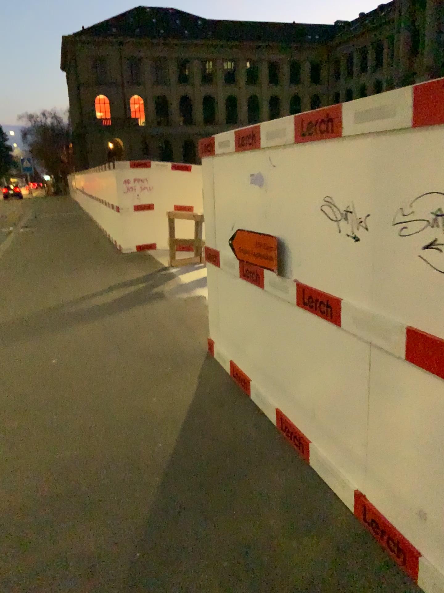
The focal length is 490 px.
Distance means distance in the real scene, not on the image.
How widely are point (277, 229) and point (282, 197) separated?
236mm

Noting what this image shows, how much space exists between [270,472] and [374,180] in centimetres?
186

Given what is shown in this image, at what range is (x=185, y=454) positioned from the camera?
328 centimetres

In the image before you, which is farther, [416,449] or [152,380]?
[152,380]

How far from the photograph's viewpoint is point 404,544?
2.22 m

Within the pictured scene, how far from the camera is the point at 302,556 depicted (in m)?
2.37

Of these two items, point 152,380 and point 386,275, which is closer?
point 386,275

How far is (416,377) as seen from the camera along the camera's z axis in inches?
81.0

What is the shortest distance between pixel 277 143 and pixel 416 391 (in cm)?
172

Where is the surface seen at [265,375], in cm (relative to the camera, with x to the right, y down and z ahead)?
(34, 64, 368)

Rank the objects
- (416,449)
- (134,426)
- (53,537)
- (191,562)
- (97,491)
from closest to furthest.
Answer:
(416,449) < (191,562) < (53,537) < (97,491) < (134,426)

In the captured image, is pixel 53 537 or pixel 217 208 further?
pixel 217 208

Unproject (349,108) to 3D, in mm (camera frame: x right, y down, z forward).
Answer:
(581, -819, 2234)

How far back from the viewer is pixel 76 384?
4.49 m

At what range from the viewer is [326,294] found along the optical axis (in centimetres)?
270

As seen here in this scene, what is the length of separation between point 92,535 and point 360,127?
2417mm

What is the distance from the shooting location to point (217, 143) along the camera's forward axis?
13.6 ft

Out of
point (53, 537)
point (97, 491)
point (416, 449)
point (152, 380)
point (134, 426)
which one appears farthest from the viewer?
point (152, 380)

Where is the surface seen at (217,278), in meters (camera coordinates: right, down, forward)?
(-0.03, -0.11, 4.51)

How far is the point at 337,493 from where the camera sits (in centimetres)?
275

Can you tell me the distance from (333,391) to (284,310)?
70 cm

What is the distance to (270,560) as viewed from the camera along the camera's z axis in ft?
7.72

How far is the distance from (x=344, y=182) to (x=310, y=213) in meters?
0.40
